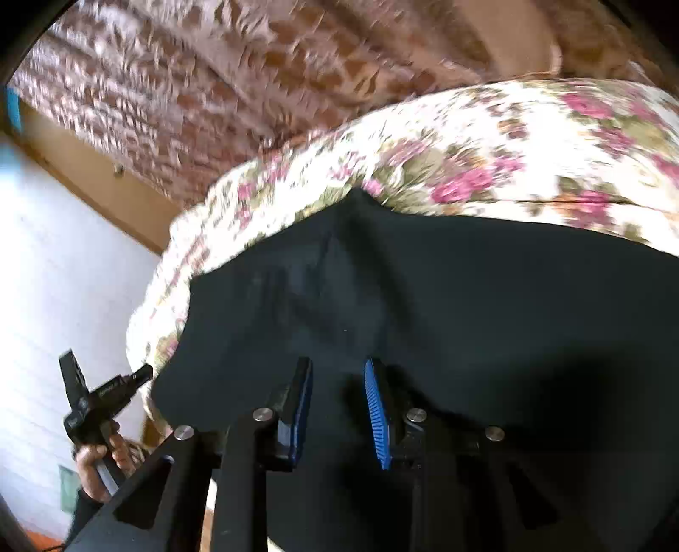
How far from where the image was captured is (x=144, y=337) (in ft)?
1.71

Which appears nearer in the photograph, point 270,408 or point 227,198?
point 270,408

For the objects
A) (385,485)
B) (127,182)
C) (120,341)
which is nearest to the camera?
(385,485)

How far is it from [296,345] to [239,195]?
0.45 meters

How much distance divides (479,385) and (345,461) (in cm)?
9.0

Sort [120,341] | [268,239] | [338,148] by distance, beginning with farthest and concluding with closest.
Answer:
[120,341] → [338,148] → [268,239]

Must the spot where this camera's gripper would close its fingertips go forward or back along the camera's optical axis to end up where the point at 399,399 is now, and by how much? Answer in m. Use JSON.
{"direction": "back", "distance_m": 0.039}

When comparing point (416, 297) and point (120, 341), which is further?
point (120, 341)

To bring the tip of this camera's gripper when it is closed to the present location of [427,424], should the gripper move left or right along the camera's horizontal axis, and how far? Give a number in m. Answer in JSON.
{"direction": "right", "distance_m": 0.028}

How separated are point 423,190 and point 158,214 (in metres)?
1.68

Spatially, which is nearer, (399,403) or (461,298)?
(399,403)

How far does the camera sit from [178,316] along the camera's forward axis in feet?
1.46

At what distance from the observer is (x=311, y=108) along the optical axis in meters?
0.40

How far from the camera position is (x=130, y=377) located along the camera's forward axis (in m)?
0.29

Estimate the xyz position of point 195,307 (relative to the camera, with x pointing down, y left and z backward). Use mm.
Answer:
(19, 214, -353)

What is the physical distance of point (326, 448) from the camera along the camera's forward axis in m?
0.14

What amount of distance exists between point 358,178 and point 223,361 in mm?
257

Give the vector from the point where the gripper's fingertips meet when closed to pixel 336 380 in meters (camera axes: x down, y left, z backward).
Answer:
(0.021, 0.002, -0.042)

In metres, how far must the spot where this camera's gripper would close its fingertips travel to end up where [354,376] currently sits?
0.04

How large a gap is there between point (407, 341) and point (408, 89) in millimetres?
433

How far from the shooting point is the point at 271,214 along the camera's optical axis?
37.9cm

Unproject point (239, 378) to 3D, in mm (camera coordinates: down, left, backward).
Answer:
(78, 93, -226)

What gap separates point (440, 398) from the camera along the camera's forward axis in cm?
13.0

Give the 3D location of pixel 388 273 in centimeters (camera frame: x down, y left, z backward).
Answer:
(-1.5, -3.6, -18.2)

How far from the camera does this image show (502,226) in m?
0.15

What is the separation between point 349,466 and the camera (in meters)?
0.13

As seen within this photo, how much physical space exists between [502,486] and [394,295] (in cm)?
13.9
